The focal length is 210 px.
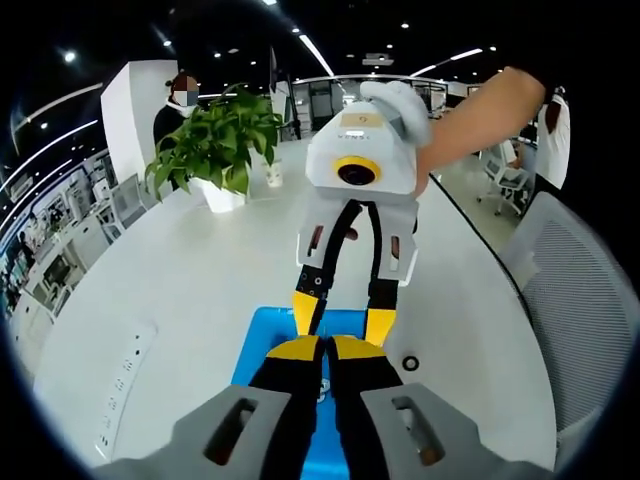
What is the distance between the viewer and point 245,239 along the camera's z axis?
0.429m

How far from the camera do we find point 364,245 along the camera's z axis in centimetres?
37.0

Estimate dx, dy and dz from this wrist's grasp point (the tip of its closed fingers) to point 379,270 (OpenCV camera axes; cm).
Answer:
(3.7, -3.7, 3.5)

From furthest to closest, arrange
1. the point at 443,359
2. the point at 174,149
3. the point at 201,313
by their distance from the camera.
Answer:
the point at 174,149 > the point at 201,313 > the point at 443,359

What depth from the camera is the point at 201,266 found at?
367 mm

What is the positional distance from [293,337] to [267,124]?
46.0 cm

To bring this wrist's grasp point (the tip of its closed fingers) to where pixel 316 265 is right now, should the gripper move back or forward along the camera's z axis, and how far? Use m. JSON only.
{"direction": "forward", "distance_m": 0.048}

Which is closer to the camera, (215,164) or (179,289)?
(179,289)

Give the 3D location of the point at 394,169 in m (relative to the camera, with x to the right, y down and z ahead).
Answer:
(0.042, -0.042, 0.116)

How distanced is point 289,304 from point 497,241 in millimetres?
1963

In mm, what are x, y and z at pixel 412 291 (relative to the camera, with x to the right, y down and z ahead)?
(124, 71, 273)

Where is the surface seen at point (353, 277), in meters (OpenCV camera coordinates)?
(0.044, 0.055, 0.311)

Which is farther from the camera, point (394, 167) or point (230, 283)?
point (230, 283)

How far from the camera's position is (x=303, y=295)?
0.161 m

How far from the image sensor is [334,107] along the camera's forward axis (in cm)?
511.2

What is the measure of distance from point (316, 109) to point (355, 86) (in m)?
1.313

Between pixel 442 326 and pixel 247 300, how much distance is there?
0.893 feet

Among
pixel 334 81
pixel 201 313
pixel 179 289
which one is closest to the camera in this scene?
pixel 201 313

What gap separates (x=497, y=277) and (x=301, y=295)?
0.318 metres

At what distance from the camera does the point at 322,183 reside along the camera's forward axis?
14.7cm

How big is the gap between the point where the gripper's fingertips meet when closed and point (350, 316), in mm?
88

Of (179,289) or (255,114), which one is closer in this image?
(179,289)

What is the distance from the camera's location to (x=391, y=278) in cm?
14.8

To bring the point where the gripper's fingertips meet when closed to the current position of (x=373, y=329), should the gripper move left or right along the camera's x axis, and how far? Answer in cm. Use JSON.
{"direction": "right", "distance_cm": 3.2}

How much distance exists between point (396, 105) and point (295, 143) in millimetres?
1490

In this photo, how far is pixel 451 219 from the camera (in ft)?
1.340

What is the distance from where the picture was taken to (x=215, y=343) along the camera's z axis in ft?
0.754
